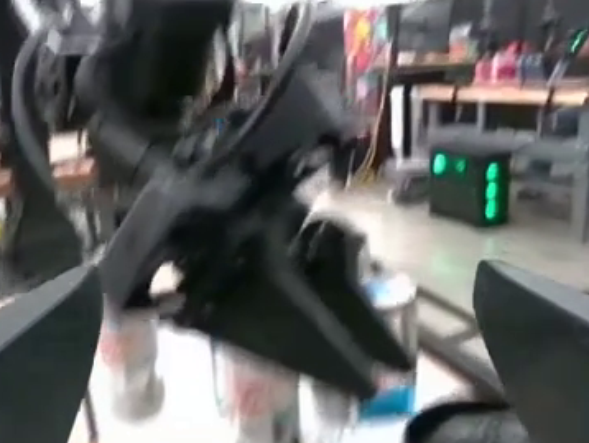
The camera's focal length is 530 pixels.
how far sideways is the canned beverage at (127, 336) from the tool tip 11 cm to the left.
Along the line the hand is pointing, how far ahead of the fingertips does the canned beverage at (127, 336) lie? Approximately 30 cm.
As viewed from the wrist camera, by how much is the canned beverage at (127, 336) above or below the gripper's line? 22 cm down.
